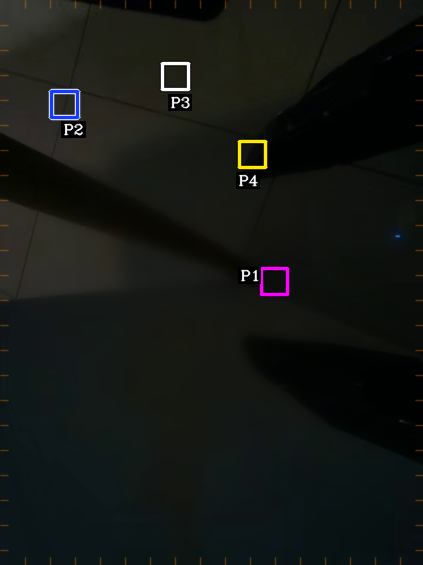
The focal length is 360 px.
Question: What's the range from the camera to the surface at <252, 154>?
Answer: About 102 millimetres

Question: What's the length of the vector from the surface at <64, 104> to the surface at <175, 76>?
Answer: About 318 millimetres

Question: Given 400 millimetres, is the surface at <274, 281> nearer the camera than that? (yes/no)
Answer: No

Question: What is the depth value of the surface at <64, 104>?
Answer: About 926 millimetres

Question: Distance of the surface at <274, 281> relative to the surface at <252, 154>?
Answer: About 645 millimetres

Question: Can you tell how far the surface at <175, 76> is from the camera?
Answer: About 820 millimetres

